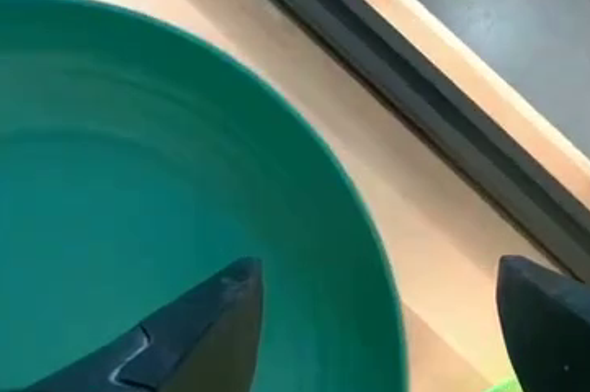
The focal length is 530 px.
Q1. The large dark green plate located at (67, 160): still ahead of the fingertips after they advance 20 centimeters in the direction they face?
A1. nope

Q2. What side-to-side motion aligns the claw with the large dark green plate? (Unit: cm)
A2. 11.5 centimeters to the left

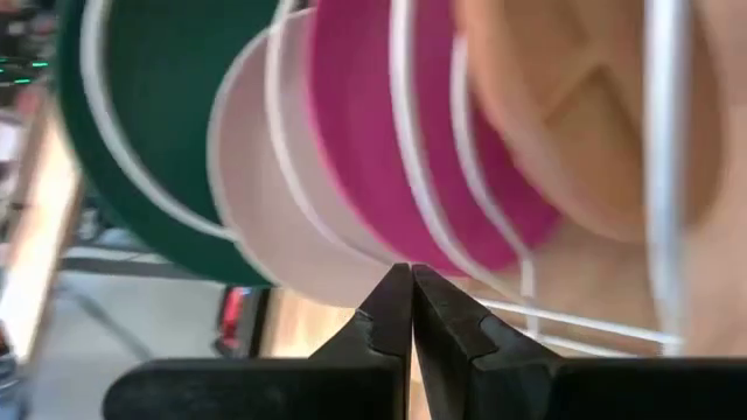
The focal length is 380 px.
Q3. The large dark green plate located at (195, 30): still ahead of the fingertips after they advance 23 centimeters in the direction they face?
A3. nope

Q4. What side-to-side motion aligns the claw with the large dark green plate? (Unit: cm)
A4. 11.2 centimeters to the left

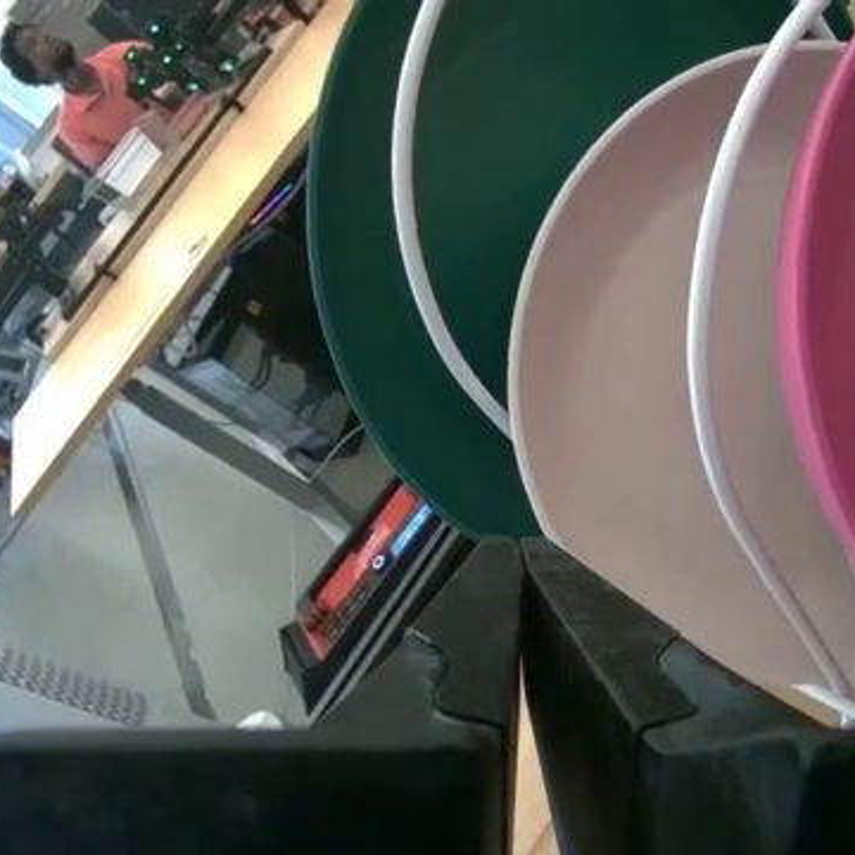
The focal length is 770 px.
Q5. The large dark green plate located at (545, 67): still ahead of the fingertips after they advance 40 centimeters in the direction they face?
A5. nope

Q6. What side-to-side motion aligns the claw with the large dark green plate? (Unit: cm)
A6. 1.9 centimeters to the right

